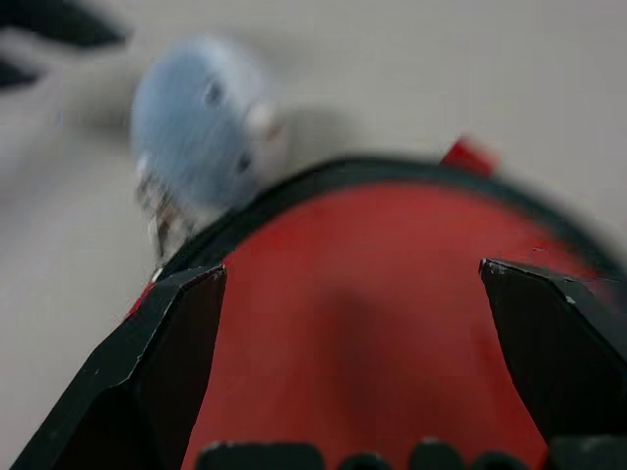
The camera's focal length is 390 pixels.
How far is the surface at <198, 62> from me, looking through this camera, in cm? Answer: 16.2 cm.
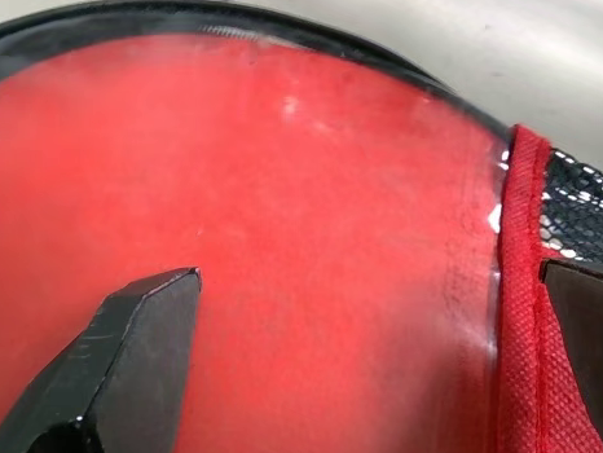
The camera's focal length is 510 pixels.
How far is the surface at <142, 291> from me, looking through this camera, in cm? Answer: 8.4 cm.
